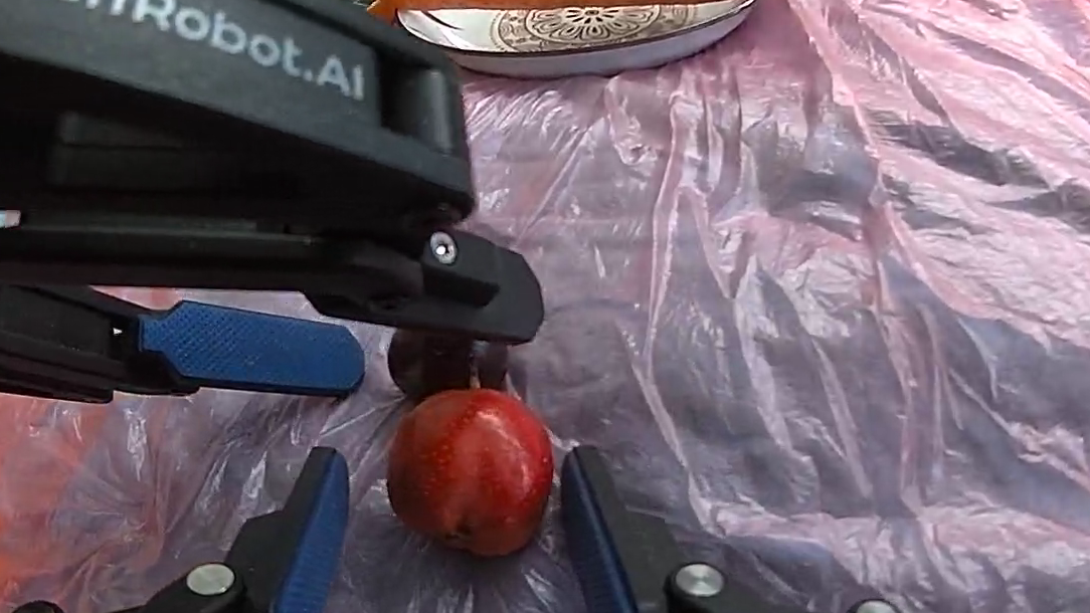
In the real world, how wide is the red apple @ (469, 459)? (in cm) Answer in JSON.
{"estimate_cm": 3.1}
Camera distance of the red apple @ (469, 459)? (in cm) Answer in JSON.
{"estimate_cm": 10.7}
